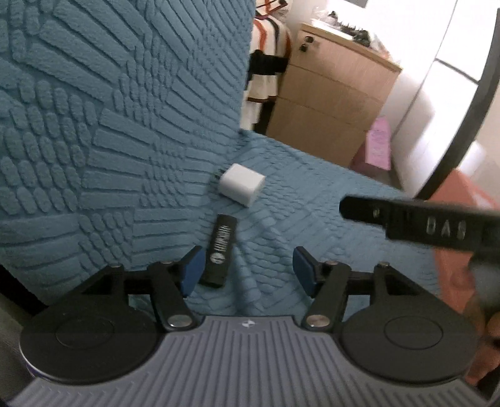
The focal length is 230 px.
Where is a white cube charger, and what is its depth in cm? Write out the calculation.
Position in the image: (242, 189)
Opposite edges: (232, 199), (248, 168)
Size in pixels = √((248 − 232)² + (199 − 168)²) = 35 px
True size ≈ 4.5 cm
Distance = focal length × true size / size in pixels = 230 × 4.5 / 35 = 29.6 cm
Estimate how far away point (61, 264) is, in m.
0.09
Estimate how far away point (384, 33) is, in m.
0.86
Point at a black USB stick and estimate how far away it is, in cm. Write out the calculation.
Position in the image: (219, 250)
Opposite edges: (207, 248), (231, 254)
Size in pixels = √((231 − 207)² + (254 − 248)²) = 25 px
True size ≈ 2.5 cm
Distance = focal length × true size / size in pixels = 230 × 2.5 / 25 = 23.0 cm
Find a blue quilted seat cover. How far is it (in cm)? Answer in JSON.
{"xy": [312, 200], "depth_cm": 32.0}
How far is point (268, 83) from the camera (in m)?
0.76
